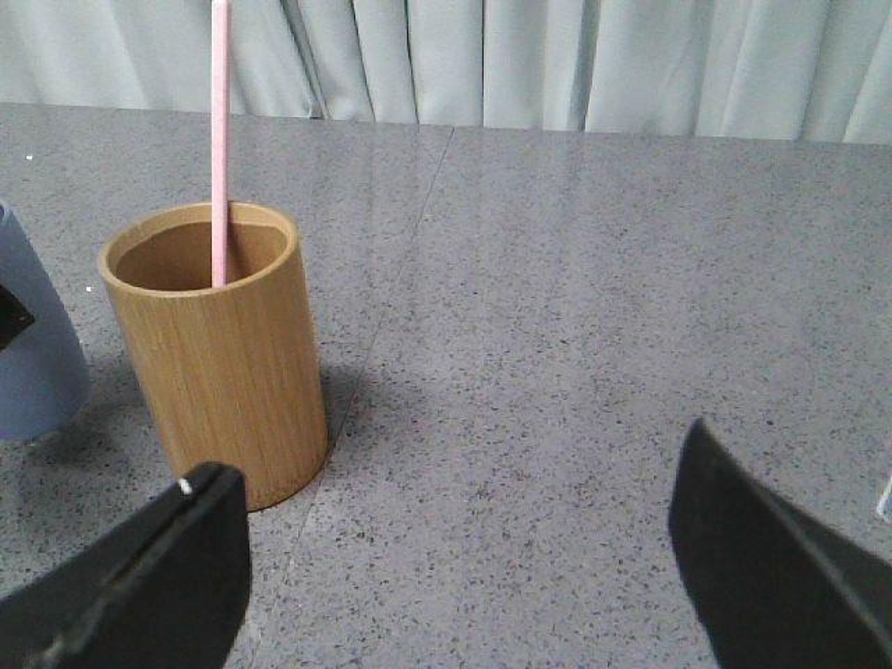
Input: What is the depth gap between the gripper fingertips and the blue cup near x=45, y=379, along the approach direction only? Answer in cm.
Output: 19.6 cm
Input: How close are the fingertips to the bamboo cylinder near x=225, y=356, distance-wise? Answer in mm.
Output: 191 mm
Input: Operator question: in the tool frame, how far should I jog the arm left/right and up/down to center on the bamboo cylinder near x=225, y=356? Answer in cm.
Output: left 9.3 cm / down 4.3 cm
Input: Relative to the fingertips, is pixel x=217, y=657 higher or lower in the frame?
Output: lower
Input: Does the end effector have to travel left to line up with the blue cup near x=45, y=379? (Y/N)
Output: Y
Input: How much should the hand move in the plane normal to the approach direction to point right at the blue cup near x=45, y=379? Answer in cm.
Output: left 19.1 cm / down 7.1 cm
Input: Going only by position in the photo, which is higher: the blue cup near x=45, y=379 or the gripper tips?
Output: the blue cup near x=45, y=379
